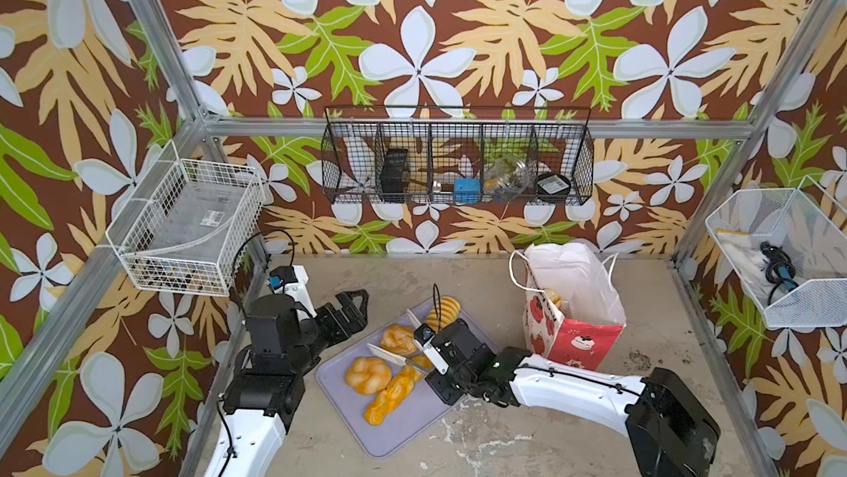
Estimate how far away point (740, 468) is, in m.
0.863
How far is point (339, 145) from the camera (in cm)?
97.2
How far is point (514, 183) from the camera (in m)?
0.965
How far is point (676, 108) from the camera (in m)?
0.946
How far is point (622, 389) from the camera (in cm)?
52.3
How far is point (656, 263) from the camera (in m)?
1.248
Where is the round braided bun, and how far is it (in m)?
(367, 376), 0.960 m
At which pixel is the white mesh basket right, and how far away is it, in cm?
(803, 261), 83.4 cm
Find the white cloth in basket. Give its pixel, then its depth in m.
(744, 248), 0.881 m
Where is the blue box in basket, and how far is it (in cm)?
(465, 190), 96.9 cm
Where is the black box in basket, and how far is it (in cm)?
(393, 170), 102.8 cm
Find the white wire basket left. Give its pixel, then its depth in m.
(191, 222), 0.810 m
